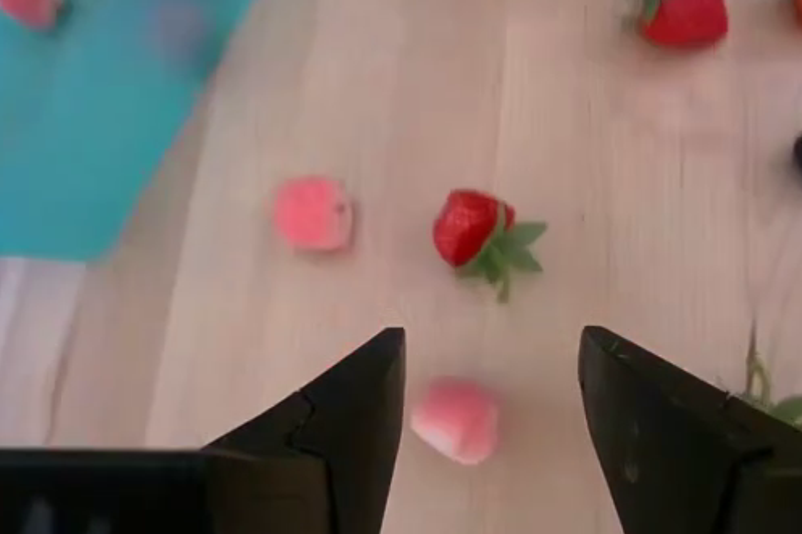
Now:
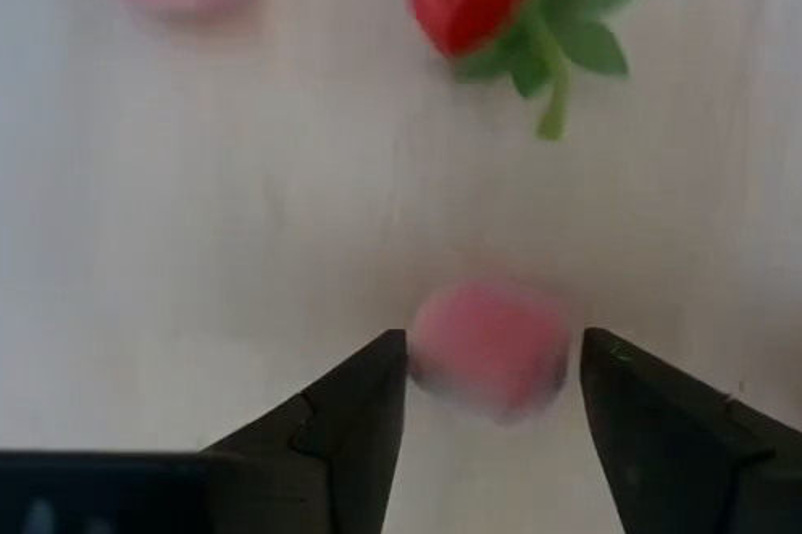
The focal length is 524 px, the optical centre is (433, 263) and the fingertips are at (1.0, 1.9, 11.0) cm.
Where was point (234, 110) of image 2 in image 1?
[338, 300]
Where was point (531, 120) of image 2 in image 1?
[494, 295]
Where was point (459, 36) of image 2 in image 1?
[458, 258]
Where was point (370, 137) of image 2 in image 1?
[411, 310]
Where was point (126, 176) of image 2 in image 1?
[276, 336]
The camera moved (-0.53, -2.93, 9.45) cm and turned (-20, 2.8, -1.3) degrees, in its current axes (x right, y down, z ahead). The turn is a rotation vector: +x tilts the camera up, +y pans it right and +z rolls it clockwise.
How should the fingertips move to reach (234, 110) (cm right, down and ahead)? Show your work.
In image 1: (338, 300)
Lens distortion: small
Without the rotation = (338, 300) rotated by (20, -2.8, 1.3) degrees = (308, 110)
Parallax in x = 308 - 234 = 74 px
Pixels from centre = 308 - 433 = -125 px
Depth = (focal length · move right - pixels from centre · move ahead) / parallax = (524 · (-0.53) - (-125) · 9.45) / 74 = (-277.72 - (-1181.25)) / 74 = 903.53 / 74 = 12.2 cm
Right of the camera = (x - centre x) · depth / focal length = (234 - 433) · 12.2 / 524 = -4.6 cm
Down from the camera = (y - centre y) · depth / focal length = (110 - 263) · 12.2 / 524 = -3.6 cm
From the fingertips = (right, down, depth) - fingertips = (-4.6, -3.6, 12.2) - (1.0, 1.9, 11.0) = (-5.6, -5.5, 1.2) cm
Between the fingers? no
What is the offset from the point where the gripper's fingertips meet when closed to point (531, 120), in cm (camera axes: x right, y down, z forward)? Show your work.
In image 1: (494, 295)
Lens distortion: small
Without the rotation = (494, 295) rotated by (20, -2.8, 1.3) degrees = (471, 109)
Parallax in x = 471 - 531 = -60 px
Pixels from centre = 471 - 433 = 38 px
Depth = (focal length · move right - pixels from centre · move ahead) / parallax = (524 · (-0.53) - 38 · 9.45) / (-60) = (-277.72 - 359.1) / (-60) = -636.82 / (-60) = 10.6 cm
Right of the camera = (x - centre x) · depth / focal length = (531 - 433) · 10.6 / 524 = 2.0 cm
Down from the camera = (y - centre y) · depth / focal length = (120 - 263) · 10.6 / 524 = -2.9 cm
From the fingertips = (right, down, depth) - fingertips = (2.0, -2.9, 10.6) - (1.0, 1.9, 11.0) = (1.0, -4.8, -0.4) cm
Between the fingers? no
